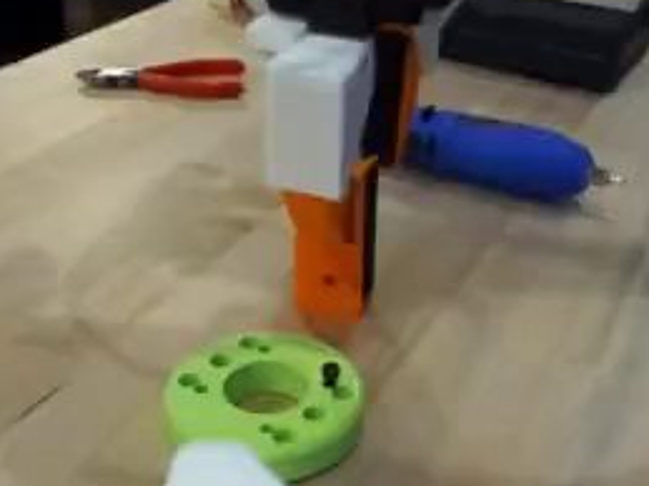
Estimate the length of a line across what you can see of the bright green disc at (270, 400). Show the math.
Actual size ≈ 9.0 cm
Endpoints: (175, 369), (360, 430)
Size in pixels = √((360 - 175)² + (430 - 369)²) = 195 px
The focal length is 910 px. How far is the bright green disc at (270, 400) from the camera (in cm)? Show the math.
Distance from the camera = focal length · actual size / size in pixels = 910 · 9.0 / 195 = 42.0 cm
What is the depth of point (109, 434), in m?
0.409
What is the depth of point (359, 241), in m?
0.464
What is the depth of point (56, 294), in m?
0.495
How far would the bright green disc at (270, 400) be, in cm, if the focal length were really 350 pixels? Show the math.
Distance from the camera = focal length · actual size / size in pixels = 350 · 9.0 / 195 = 16.2 cm
